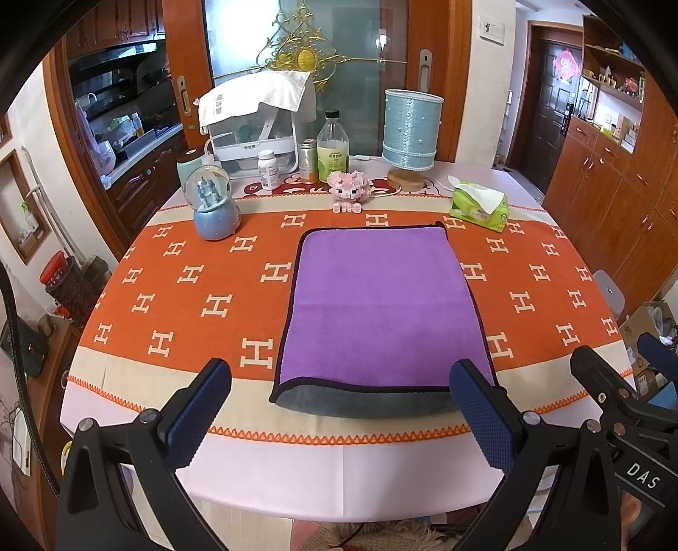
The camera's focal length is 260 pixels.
Which object has the greater depth, the point at (262, 251) or the point at (455, 174)? point at (455, 174)
Which object has the greater depth, the point at (338, 228) or the point at (231, 338)? point at (338, 228)
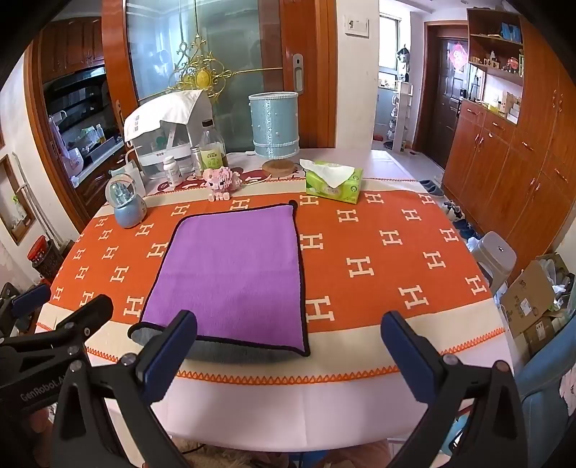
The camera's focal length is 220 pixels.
Which object has the greater depth, the point at (116, 259) or the point at (291, 399)? point at (116, 259)
Which object has the greater depth, the point at (124, 347) or the point at (340, 148)? point at (340, 148)
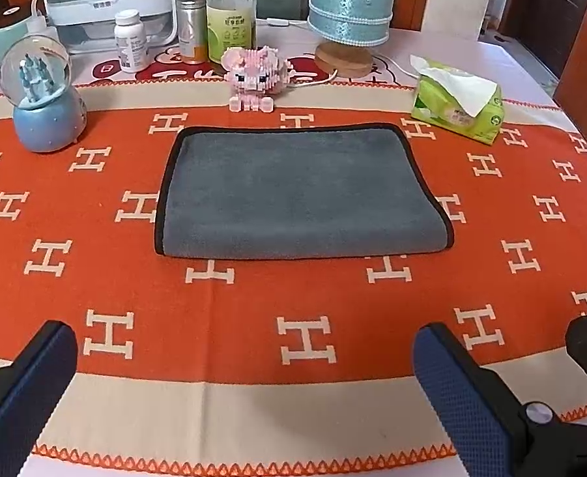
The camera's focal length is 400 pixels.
Which object has the greater depth, the point at (457, 297) or the point at (449, 103)? point at (449, 103)
Which object has the greater depth, the point at (70, 421) or the point at (565, 199)? point at (565, 199)
